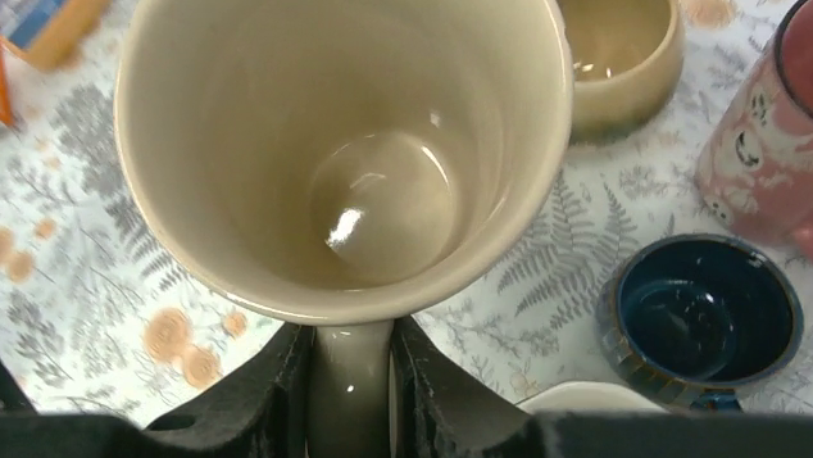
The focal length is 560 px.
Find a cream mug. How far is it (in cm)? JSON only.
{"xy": [343, 93], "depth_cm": 16.1}
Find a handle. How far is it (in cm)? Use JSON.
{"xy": [350, 454], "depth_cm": 12.0}
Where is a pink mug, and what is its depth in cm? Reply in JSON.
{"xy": [795, 154], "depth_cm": 23.5}
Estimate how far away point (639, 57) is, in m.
0.323
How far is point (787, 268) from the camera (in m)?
0.306
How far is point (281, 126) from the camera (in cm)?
15.9
